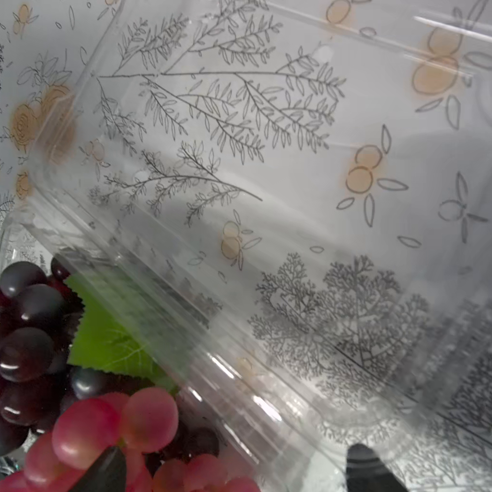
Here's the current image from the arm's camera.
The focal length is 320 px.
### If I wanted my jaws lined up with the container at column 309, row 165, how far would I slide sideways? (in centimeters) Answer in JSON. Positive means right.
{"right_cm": 3.0}

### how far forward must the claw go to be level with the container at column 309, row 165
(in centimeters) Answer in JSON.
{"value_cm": 7.2}

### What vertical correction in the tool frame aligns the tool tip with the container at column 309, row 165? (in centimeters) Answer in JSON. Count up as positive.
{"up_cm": 6.8}

